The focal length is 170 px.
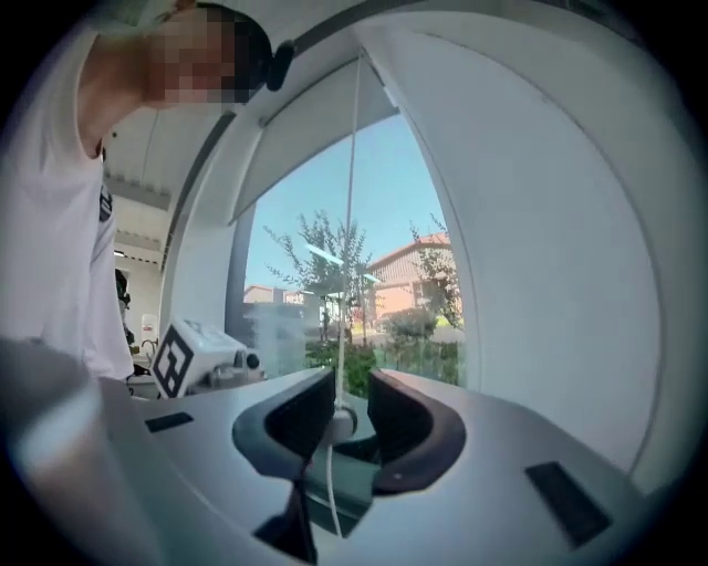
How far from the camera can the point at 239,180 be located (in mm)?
645

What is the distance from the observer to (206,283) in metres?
0.505

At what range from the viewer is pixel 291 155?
46.2cm

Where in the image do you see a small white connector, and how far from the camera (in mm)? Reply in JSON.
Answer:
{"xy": [339, 422], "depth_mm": 108}

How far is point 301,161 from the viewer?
1.381 ft

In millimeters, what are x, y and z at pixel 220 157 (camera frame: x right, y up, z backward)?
(-643, 607, -555)

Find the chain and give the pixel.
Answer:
(350, 195)

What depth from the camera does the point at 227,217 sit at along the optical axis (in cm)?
59.4

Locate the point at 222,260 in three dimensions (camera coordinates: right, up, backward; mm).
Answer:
(-529, 96, -565)

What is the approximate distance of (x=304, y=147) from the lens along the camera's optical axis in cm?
43.1

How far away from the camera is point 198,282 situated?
0.480m

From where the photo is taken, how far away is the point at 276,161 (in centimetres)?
50.9
